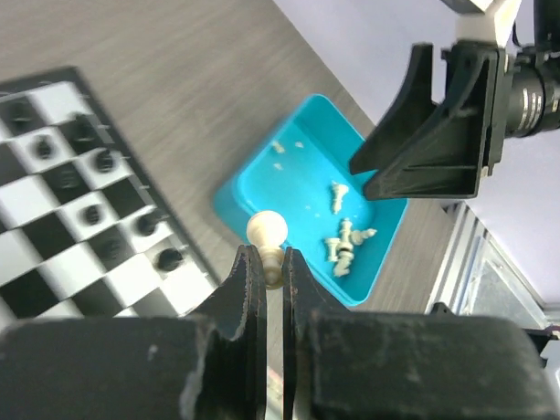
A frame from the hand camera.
> Calculate the distance from point (544, 135) to point (528, 222). Use inches.
I get 6.7 in.
> Tell me the distance between the camera and point (528, 222). Use inches.
Maybe 23.8 in.
> Please estimate how far point (284, 229) lies from point (554, 149). Use inches.
I'd say 20.8 in.
> need distance point (66, 110) to point (195, 145)
Use inches.
Just about 4.8 in.
> Point (195, 145): less than 20 in from camera?
Yep.
